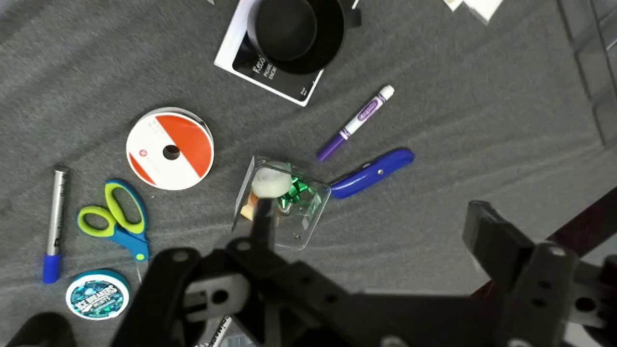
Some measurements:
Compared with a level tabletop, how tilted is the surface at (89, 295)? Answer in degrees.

2

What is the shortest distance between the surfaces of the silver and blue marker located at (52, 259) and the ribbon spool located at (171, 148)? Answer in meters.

0.072

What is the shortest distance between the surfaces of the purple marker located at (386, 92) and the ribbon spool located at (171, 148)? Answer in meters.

0.143

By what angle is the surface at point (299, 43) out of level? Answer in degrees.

15

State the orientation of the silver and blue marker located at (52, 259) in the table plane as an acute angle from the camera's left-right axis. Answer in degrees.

72

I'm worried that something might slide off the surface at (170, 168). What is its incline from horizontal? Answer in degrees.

2

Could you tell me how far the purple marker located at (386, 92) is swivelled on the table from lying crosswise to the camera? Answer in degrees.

45

